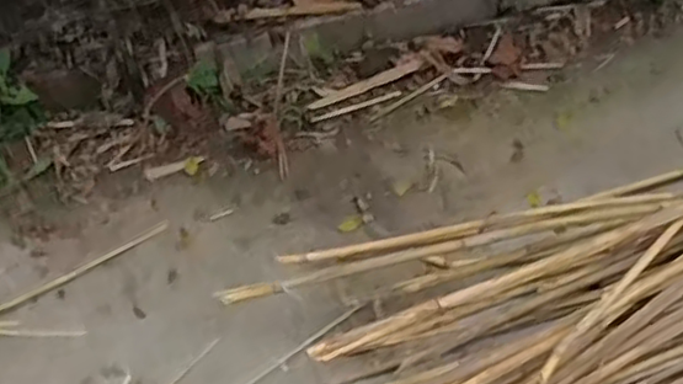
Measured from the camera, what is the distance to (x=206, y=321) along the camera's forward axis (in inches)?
47.18

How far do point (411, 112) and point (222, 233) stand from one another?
1.459 ft

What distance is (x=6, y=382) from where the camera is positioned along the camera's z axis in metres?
1.14

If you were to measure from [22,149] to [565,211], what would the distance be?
1015 millimetres

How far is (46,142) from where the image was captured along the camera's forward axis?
1.50 metres

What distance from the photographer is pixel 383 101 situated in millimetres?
1536

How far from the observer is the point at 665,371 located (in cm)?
100.2

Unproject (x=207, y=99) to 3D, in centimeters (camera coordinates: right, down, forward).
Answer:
(-25.9, -17.8, 152.3)

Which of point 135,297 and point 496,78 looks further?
point 496,78

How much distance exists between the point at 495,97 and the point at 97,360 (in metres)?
0.86

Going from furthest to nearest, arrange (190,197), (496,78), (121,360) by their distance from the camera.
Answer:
(496,78) → (190,197) → (121,360)

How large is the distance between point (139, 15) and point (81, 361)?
27.68 inches

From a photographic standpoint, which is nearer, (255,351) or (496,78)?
(255,351)

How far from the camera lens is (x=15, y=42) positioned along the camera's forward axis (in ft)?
5.07

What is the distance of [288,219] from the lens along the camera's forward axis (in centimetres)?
132.2

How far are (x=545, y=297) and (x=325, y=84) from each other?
653 mm

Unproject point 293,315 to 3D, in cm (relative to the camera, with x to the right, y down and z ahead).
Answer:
(-7.3, 18.9, 118.1)

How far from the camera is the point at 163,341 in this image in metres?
1.18

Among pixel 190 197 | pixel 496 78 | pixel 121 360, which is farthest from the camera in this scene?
pixel 496 78

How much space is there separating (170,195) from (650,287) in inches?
31.73

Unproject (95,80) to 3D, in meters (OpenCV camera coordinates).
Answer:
(-0.472, -0.212, 1.515)

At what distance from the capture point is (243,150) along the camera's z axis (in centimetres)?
146.0
